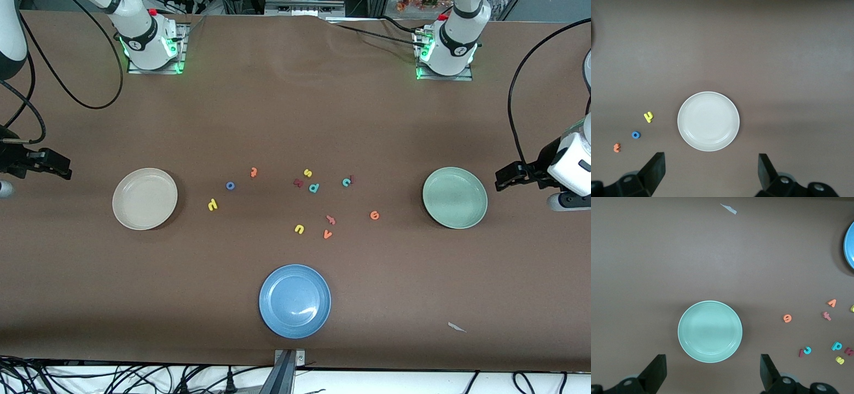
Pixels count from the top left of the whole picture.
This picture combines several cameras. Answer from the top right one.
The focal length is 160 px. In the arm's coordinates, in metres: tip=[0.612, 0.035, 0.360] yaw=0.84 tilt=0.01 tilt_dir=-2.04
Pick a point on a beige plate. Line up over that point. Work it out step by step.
Beige plate: at (709, 120)
Spot straight below the gripper: (720, 104)
Offset right in the picture ≈ -0.039 m
Offset up in the picture ≈ -0.055 m
Picture right, in the arm's axes = (cos(yaw), sin(yaw)) = (cos(0.84), sin(0.84)) = (0.667, 0.745)
Picture up, in the arm's axes = (-sin(yaw), cos(yaw)) = (-0.745, 0.667)
Move = offset right × picture right + offset up × picture up = -0.039 × (0.667, 0.745) + (-0.055) × (-0.745, 0.667) = (0.015, -0.066) m
Goal = tip + move = (0.612, 0.035) + (0.015, -0.066) = (0.627, -0.031) m
Distance to move = √(0.015² + (-0.066)²) = 0.068 m
Lined up to begin with (within 0.02 m)? 0.068 ≥ 0.02, so no
